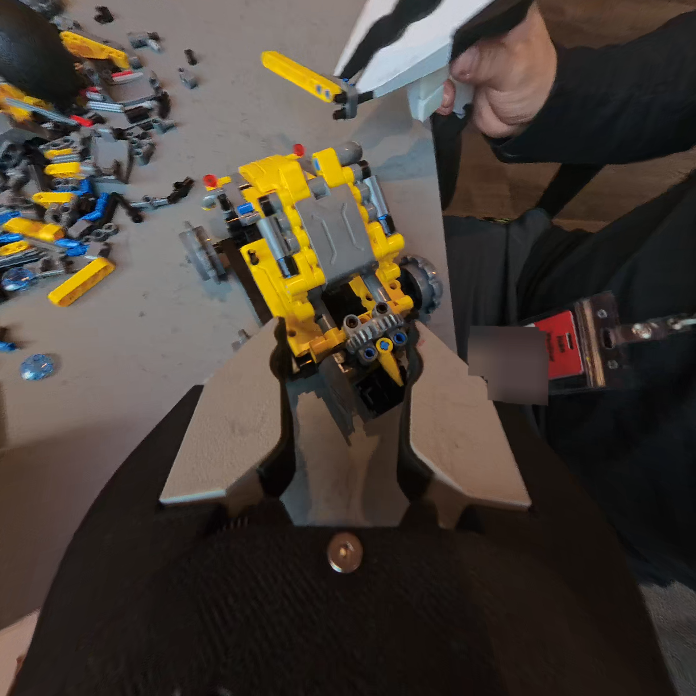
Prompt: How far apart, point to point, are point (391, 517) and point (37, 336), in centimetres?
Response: 24.3 cm

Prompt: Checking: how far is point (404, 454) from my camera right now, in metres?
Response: 0.073 m

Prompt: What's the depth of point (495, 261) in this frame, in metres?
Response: 0.338 m

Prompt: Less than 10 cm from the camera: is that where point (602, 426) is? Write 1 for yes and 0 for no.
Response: 0

